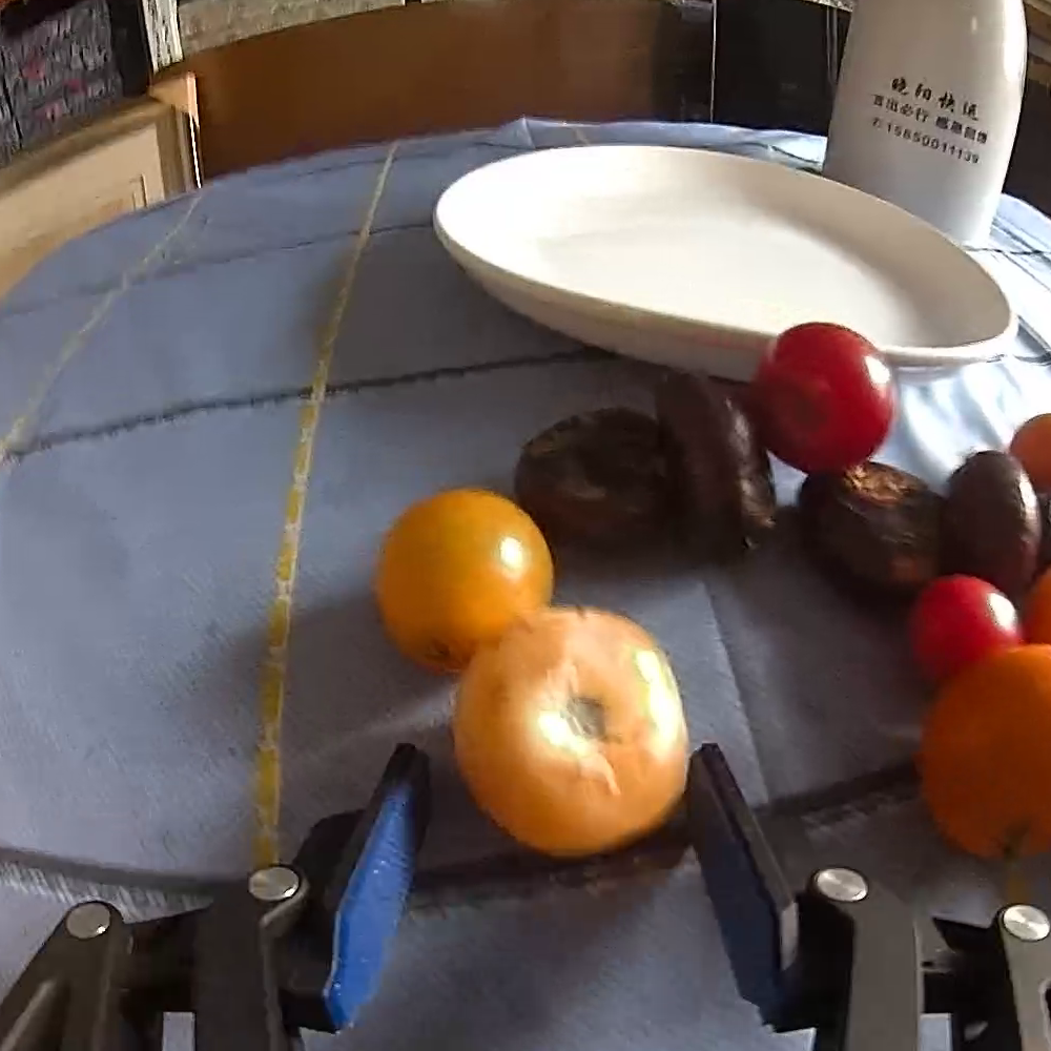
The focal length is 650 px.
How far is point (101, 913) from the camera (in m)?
0.06
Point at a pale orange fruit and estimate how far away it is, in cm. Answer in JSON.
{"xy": [573, 732], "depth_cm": 10.3}
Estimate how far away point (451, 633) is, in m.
0.12
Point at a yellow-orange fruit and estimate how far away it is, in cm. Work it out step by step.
Pixel: (462, 579)
Edges: (383, 628), (530, 517)
Span in pixels = sqrt((530 - 383)**2 + (628 - 517)**2) = 184 px
Physical span ~ 3.8 cm
Depth = focal length * physical span / span in pixels = 650 * 3.8 / 184 = 13.4 cm
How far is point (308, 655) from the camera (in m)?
0.14
